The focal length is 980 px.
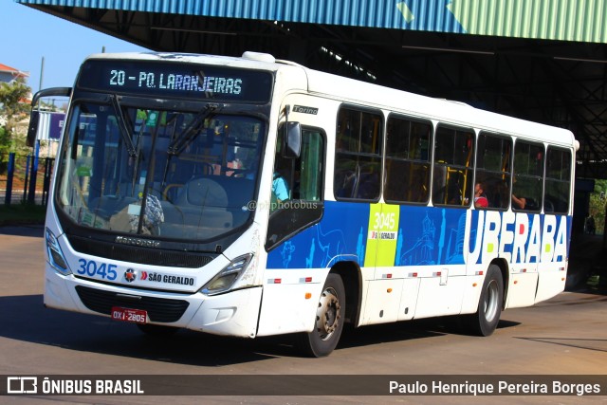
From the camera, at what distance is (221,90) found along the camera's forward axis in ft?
31.2

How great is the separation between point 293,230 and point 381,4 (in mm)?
13956

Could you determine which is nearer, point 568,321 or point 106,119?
point 106,119

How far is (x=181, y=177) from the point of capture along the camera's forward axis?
9375 mm

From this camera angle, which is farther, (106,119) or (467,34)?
(467,34)

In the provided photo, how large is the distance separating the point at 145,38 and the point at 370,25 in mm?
9274

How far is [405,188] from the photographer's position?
11.9 meters

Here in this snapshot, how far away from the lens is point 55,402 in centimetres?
728

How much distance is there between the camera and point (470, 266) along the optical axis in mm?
13664

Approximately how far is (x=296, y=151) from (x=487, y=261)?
18.8 feet

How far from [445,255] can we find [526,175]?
294cm

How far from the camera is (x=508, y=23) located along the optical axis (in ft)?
72.4

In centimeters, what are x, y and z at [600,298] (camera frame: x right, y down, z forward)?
(743, 239, 2458)

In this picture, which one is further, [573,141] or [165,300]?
[573,141]

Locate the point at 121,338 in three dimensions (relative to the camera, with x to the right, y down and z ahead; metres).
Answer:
(-2.01, 1.50, 10.90)

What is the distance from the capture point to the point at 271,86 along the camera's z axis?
9.43 metres

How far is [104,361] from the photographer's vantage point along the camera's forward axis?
9.13 metres

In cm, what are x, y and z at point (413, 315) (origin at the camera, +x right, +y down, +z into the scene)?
(136, 140, 1223)

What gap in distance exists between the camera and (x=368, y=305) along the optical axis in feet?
36.7

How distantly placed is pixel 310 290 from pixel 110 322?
10.6 ft

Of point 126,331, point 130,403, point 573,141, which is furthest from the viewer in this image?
point 573,141

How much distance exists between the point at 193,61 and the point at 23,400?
388cm

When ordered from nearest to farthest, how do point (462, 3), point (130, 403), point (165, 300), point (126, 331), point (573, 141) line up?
point (130, 403) < point (165, 300) < point (126, 331) < point (573, 141) < point (462, 3)
